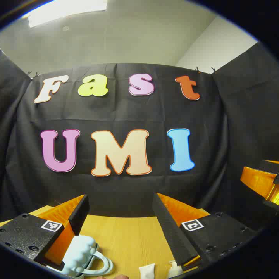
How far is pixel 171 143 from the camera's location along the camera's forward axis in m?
0.73

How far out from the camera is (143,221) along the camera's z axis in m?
0.63

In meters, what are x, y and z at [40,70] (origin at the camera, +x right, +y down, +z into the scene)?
(-1.777, -1.514, 1.422)

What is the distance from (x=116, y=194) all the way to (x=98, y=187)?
11.5 centimetres

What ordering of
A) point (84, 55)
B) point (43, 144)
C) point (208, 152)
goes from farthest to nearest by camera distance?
point (84, 55)
point (208, 152)
point (43, 144)

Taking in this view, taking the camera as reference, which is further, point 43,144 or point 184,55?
point 184,55

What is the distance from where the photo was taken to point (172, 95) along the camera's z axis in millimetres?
763

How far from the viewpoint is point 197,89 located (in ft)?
2.63

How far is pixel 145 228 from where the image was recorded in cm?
54.2

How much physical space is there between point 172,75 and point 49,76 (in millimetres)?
931

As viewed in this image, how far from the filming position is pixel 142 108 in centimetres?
72.4

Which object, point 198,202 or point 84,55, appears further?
point 84,55

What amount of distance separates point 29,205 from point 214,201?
1328mm

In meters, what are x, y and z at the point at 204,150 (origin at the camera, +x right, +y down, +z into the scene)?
(0.443, 0.081, 0.758)

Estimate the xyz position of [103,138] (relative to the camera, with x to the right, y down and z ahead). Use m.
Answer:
(-0.200, -0.009, 0.673)

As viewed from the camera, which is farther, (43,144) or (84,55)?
(84,55)

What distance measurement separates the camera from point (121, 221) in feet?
1.94

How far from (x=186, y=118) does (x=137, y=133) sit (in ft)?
1.14

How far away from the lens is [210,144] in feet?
2.51

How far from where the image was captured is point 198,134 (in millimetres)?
770

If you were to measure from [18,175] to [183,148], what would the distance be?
1.18 meters

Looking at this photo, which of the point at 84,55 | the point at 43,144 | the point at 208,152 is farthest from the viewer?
the point at 84,55

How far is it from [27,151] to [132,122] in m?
0.75
